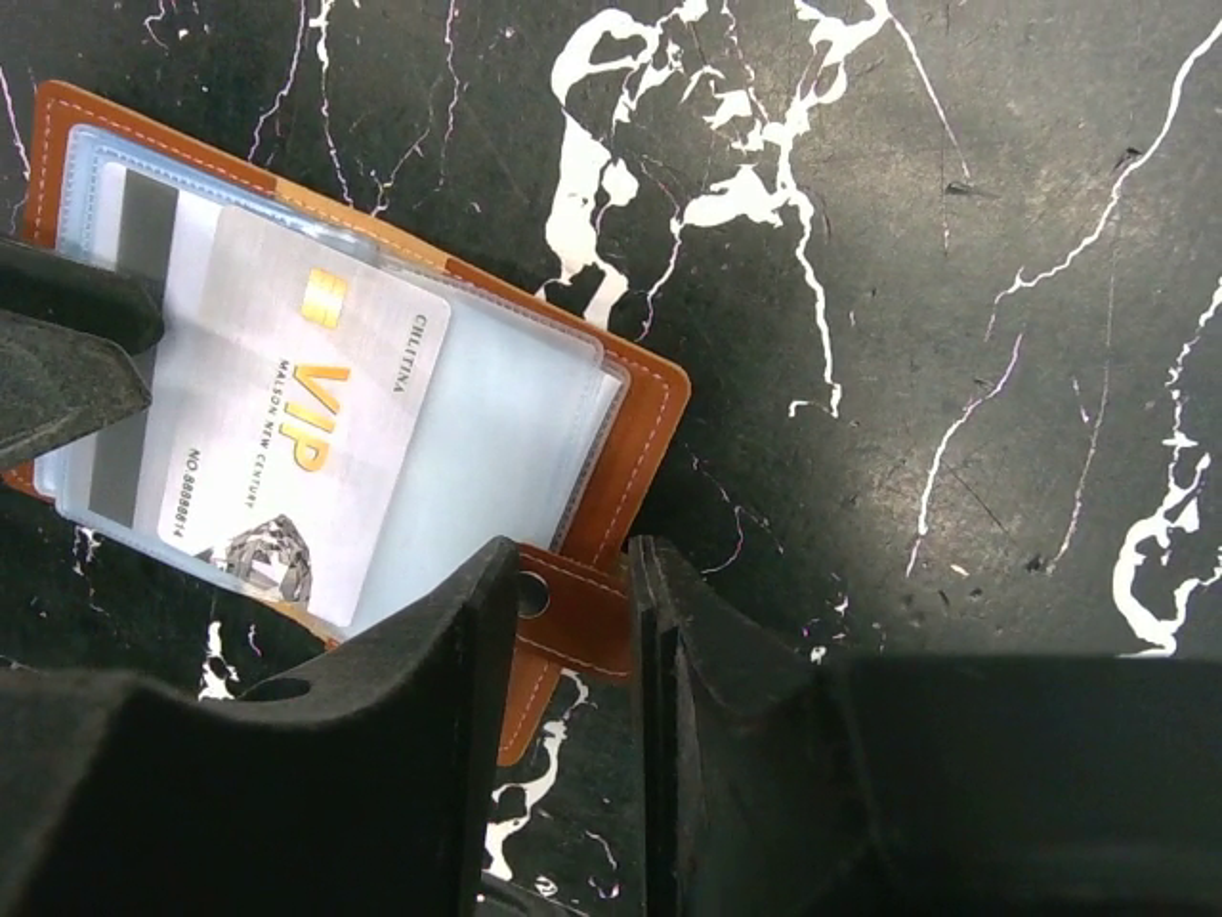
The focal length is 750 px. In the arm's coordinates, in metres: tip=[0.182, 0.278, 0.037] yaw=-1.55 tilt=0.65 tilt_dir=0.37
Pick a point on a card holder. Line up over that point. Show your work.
Card holder: at (579, 635)
Spot straight below the gripper: (595, 518)
Gap right in the image ~ -0.001 m
Gap up in the image ~ -0.024 m
Image right, in the arm's axes = (cos(yaw), sin(yaw)) = (cos(-1.55), sin(-1.55)) = (0.021, -1.000)
Image up, in the arm's axes = (-sin(yaw), cos(yaw)) = (1.000, 0.021)
Move = gap right * image right + gap up * image up = -0.001 * (0.021, -1.000) + (-0.024) * (1.000, 0.021) = (-0.024, 0.000) m
Goal = tip + move = (0.182, 0.278) + (-0.024, 0.000) = (0.158, 0.278) m
Length of the move = sqrt((-0.024)**2 + 0.000**2) = 0.024 m
Lined up to begin with (within 0.02 m)? 0.024 >= 0.02, so no
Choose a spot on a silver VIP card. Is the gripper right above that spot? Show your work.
Silver VIP card: at (308, 354)
Spot straight below the gripper: (595, 518)
Gap right in the image ~ -0.061 m
Gap up in the image ~ 0.035 m
Image right, in the arm's axes = (cos(yaw), sin(yaw)) = (cos(-1.55), sin(-1.55)) = (0.021, -1.000)
Image up, in the arm's axes = (-sin(yaw), cos(yaw)) = (1.000, 0.021)
Move = gap right * image right + gap up * image up = -0.061 * (0.021, -1.000) + 0.035 * (1.000, 0.021) = (0.034, 0.062) m
Goal = tip + move = (0.182, 0.278) + (0.034, 0.062) = (0.216, 0.340) m
Length of the move = sqrt(0.034**2 + 0.062**2) = 0.071 m
Lined up (within 0.02 m)? 0.071 >= 0.02, so no
